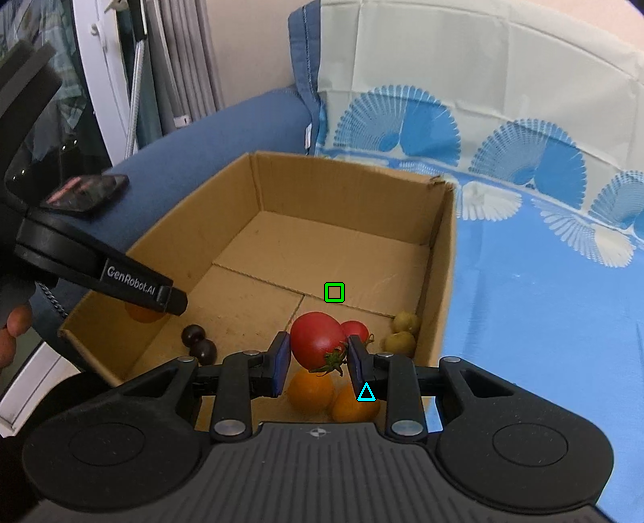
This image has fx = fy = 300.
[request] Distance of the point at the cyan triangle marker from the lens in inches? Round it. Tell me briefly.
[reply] About 4 inches.
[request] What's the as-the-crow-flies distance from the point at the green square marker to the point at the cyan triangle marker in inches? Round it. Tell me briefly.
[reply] Roughly 10 inches in a straight line.
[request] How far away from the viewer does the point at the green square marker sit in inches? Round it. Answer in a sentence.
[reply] It's roughly 13 inches from the lens.
